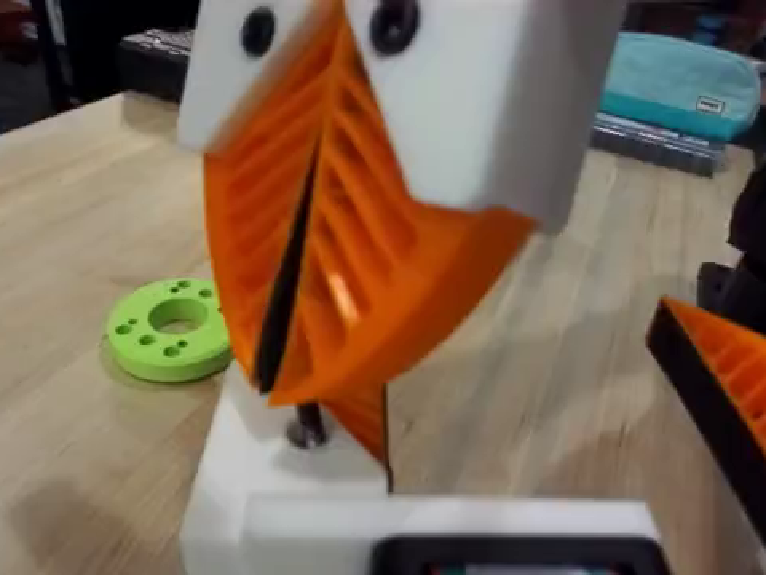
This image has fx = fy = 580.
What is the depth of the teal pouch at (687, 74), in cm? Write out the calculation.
Actual size ≈ 10.8 cm
Edges: (673, 129), (695, 43)
Size in pixels = √((695 - 673)² + (129 - 43)²) = 89 px
Depth = focal length × actual size / size in pixels = 580 × 10.8 / 89 = 70.4 cm
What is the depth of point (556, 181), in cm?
12.1
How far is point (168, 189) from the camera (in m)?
0.559
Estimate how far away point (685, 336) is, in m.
0.147
